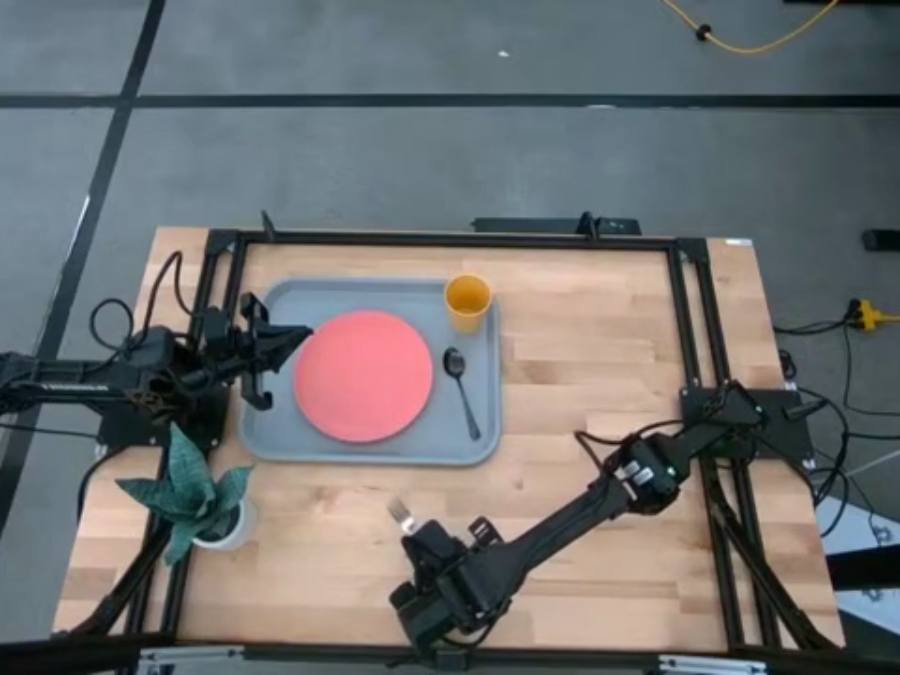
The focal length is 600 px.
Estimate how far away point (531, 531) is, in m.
0.720
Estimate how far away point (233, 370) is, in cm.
83.3
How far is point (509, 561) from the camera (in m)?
0.714
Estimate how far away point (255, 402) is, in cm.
78.8
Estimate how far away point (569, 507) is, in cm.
71.6
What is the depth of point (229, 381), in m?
0.850
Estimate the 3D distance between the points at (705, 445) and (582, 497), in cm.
23.2
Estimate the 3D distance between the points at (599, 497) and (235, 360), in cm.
50.5
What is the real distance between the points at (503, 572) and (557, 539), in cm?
7.6
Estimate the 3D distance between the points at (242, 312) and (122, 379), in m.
0.195
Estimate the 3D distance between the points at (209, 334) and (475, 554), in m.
0.439
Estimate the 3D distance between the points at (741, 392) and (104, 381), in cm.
94.9
